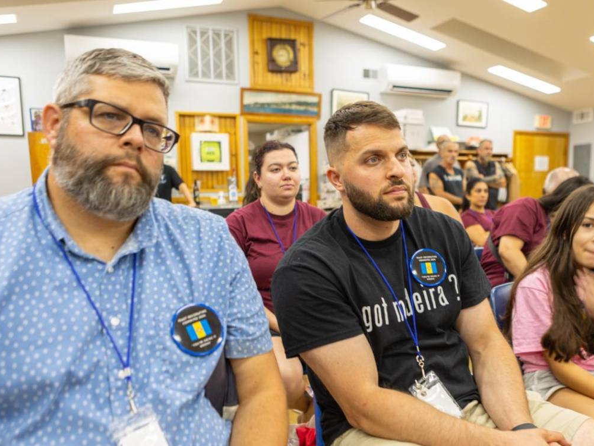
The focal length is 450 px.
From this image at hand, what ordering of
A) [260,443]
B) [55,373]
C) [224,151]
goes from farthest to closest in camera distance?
[224,151]
[260,443]
[55,373]

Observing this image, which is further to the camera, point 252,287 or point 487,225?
point 487,225

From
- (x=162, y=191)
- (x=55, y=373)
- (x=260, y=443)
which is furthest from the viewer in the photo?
(x=162, y=191)

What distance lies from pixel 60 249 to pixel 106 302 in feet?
0.47

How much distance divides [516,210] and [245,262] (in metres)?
1.78

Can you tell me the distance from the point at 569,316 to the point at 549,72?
25.5 feet

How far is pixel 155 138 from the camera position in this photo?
3.46 ft

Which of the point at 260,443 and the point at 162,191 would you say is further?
the point at 162,191

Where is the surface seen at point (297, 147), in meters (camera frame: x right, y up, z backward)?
(0.02, 1.33, -7.95)

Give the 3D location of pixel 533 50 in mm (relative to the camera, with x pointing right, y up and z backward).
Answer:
(3792, 2763, -6900)

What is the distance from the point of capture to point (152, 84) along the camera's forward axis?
1040 mm

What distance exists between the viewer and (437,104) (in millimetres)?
8156

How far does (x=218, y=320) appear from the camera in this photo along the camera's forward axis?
1085mm

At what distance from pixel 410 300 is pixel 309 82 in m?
6.54

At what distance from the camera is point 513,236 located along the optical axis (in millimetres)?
2342

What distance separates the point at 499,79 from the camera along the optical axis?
27.0ft

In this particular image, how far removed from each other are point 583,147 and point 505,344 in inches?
364

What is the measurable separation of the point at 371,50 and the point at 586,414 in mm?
7376

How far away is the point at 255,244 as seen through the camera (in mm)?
2394

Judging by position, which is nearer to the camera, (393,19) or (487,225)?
(487,225)

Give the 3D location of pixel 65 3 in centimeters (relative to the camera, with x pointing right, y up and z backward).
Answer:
(-254, 243, -528)

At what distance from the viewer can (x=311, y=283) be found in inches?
49.2

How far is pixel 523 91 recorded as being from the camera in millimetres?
8520
